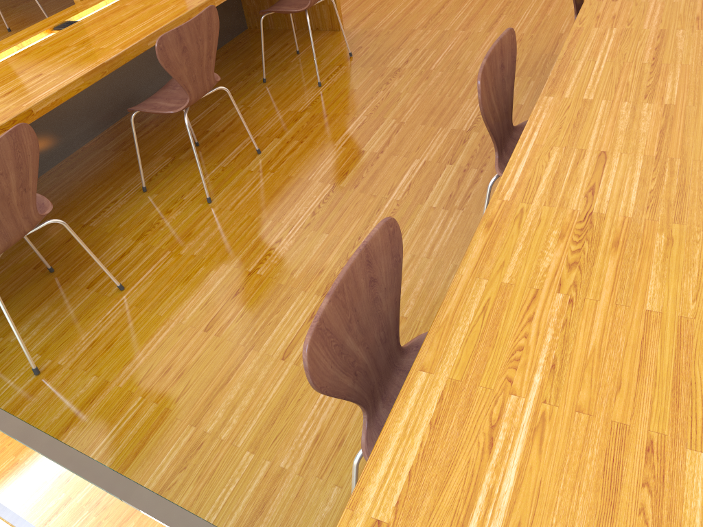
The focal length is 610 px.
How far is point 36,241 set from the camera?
2.54m

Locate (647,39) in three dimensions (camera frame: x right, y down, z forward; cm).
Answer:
(88, -67, 182)

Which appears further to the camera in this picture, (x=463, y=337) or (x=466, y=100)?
(x=466, y=100)

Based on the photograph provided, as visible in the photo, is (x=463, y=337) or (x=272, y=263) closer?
(x=463, y=337)

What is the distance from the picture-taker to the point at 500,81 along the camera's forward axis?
178 cm

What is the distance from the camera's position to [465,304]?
1.08 m

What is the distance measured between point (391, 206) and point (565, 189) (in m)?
1.13

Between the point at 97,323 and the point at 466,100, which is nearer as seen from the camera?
the point at 97,323

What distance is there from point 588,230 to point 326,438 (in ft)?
2.83

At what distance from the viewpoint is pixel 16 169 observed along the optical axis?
176cm

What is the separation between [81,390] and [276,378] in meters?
0.61

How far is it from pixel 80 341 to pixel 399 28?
2791 millimetres

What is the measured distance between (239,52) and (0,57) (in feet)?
5.28

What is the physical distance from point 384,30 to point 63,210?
88.8 inches

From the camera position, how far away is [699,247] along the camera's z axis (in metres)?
1.11

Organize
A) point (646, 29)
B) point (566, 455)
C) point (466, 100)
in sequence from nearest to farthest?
point (566, 455) < point (646, 29) < point (466, 100)

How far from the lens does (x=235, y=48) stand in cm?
398

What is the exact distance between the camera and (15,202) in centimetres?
179

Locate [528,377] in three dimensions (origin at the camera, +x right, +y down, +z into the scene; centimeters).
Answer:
(27, 18, 95)

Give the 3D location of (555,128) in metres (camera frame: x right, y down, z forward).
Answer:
(0.50, -0.33, 1.50)

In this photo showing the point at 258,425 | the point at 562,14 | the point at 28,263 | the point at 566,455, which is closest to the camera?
the point at 566,455

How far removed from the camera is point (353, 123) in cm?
296

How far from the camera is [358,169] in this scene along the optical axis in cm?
263
